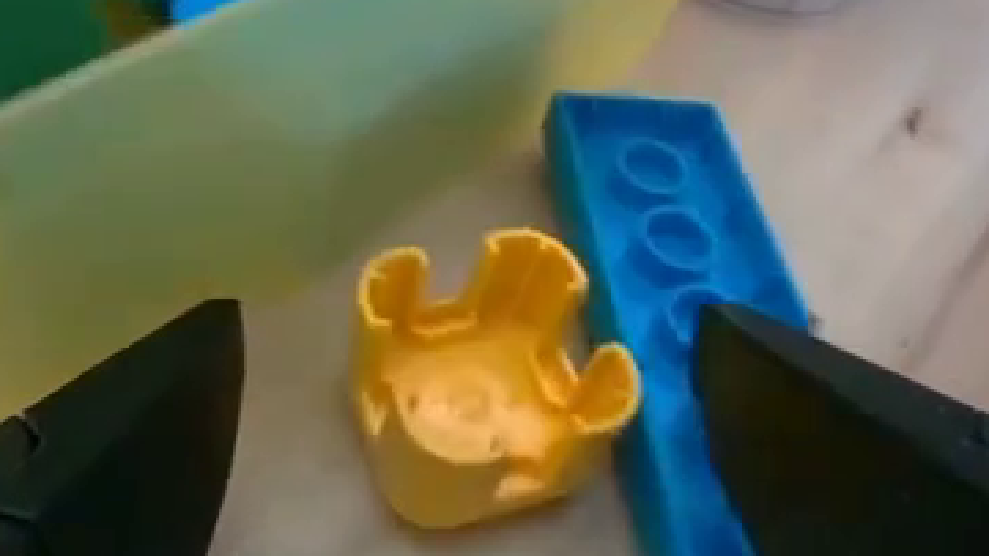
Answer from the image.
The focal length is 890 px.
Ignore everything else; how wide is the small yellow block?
37 millimeters
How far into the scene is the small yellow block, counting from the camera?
126 millimeters
